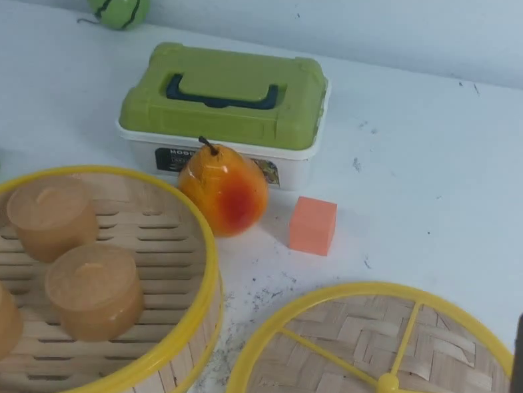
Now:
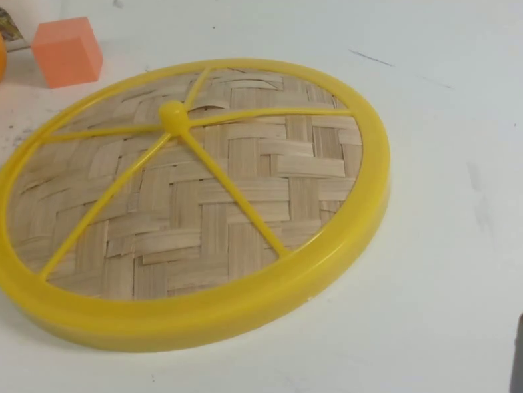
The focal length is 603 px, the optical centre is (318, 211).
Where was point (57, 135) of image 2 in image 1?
[292, 330]
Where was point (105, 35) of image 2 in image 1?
[340, 201]
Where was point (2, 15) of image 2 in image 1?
[272, 167]
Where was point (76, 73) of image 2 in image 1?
[312, 247]
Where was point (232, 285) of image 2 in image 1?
out of view
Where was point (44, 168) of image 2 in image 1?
[278, 367]
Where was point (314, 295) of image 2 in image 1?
out of view
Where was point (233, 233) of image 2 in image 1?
out of view
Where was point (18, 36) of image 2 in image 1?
[276, 183]
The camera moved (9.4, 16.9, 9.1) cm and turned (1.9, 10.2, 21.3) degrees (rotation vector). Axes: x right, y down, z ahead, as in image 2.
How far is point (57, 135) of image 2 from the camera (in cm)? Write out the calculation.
Same point in image 1: (292, 330)
Lens distortion: small
Without the rotation = (292, 330) rotated by (-1.9, -10.2, -21.3) degrees = (235, 374)
Disparity in y = 374 - 135 = 239 px
Pixels from centre = 374 - 211 = 163 px
Depth = (focal length * move down - pixels from centre * move ahead) / disparity = (603 * 16.9 - 163 * 9.1) / 239 = (10190.7 - 1483.3) / 239 = 8707.4 / 239 = 36.4 cm
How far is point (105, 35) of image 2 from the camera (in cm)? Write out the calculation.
Same point in image 1: (340, 201)
Lens distortion: small
Without the rotation = (340, 201) rotated by (-1.9, -10.2, -21.3) degrees = (233, 233)
Disparity in y = 233 - 35 = 198 px
Pixels from centre = 233 - 211 = 22 px
Depth = (focal length * move down - pixels from centre * move ahead) / disparity = (603 * 16.9 - 22 * 9.1) / 198 = (10190.7 - 200.2) / 198 = 9990.5 / 198 = 50.5 cm
